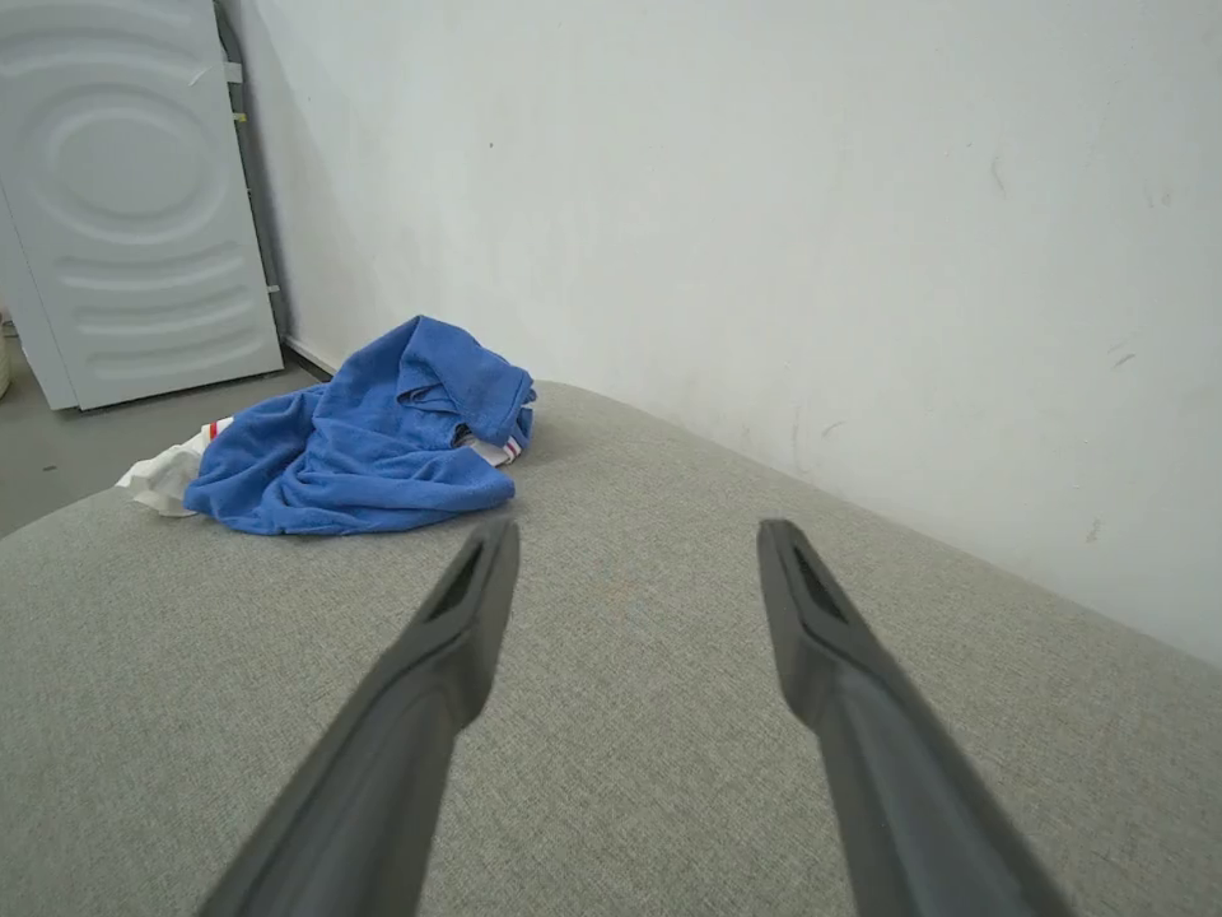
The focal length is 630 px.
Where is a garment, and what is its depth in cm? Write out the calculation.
Position in the image: (365, 441)
Edges: (190, 483), (534, 392)
Apparent size = sqrt((534 - 190)^2 + (483 - 392)^2) = 356 px
Actual size ≈ 22.3 cm
Depth = focal length * actual size / apparent size = 630 * 22.3 / 356 = 39.5 cm
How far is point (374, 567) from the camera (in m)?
0.345
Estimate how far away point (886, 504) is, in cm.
58.2
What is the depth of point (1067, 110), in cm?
40.4
